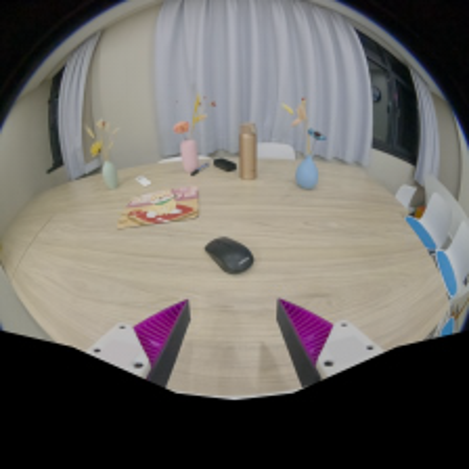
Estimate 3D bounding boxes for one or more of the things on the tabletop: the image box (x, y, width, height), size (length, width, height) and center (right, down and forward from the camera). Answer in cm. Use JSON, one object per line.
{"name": "black computer mouse", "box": [205, 237, 48, 37], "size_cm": [9.0, 5.5, 3.1], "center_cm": [-1.0, 4.3, 35.3]}

